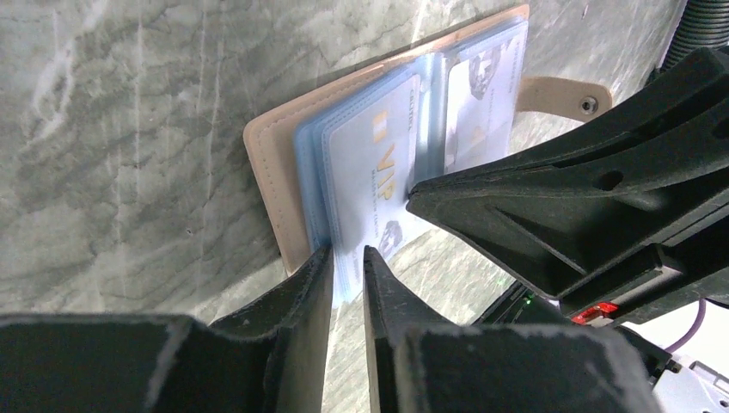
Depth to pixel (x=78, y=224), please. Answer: approx. 3.7 inches
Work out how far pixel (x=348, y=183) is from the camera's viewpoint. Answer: approx. 5.5 inches
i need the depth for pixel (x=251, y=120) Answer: approx. 4.4 inches
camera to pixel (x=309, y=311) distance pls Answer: approx. 3.3 inches
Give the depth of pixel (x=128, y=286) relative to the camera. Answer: approx. 4.4 inches
